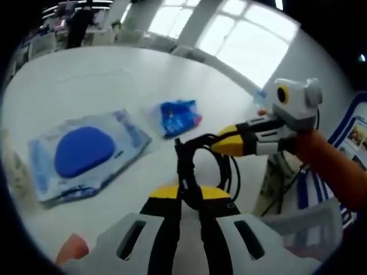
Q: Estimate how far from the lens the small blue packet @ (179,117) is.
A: 10.9 inches
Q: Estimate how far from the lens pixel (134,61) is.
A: 19.4 inches
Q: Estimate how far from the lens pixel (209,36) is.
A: 79.2 inches
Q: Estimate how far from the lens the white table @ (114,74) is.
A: 12.8 inches
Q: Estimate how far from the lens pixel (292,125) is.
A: 5.0 inches
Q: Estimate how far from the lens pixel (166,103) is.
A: 9.4 inches
